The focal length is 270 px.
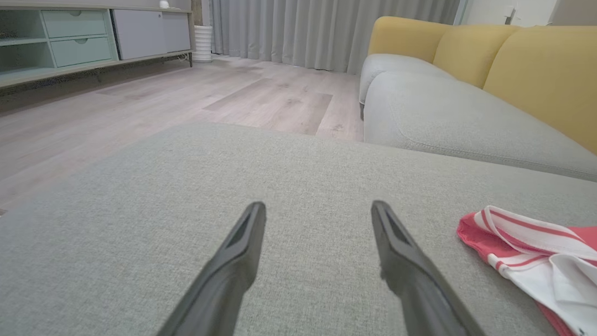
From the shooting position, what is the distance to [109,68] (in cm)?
237.5

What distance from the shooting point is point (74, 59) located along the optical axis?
1.681 meters

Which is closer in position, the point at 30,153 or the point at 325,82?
the point at 30,153

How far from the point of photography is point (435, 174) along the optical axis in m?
0.349

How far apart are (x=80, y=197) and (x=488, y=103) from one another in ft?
3.790

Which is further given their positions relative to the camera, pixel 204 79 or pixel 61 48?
pixel 204 79

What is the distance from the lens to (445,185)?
32.0 centimetres

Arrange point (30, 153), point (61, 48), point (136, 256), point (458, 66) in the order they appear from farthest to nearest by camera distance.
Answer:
point (458, 66), point (61, 48), point (30, 153), point (136, 256)

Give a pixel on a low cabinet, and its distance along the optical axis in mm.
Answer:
(46,37), 1494 mm

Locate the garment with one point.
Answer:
(572, 259)

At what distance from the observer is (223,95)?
2059 millimetres

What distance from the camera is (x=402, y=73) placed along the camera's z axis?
1.380m

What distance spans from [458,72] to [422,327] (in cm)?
222.3

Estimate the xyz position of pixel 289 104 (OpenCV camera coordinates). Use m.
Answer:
(-0.065, -0.449, 1.992)

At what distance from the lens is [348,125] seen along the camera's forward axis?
1713mm

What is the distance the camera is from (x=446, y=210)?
27.3 centimetres

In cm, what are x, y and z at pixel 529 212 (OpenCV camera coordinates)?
(25.9, 4.9, 27.8)

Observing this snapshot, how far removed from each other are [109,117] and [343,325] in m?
1.713

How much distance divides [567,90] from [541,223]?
1017 mm
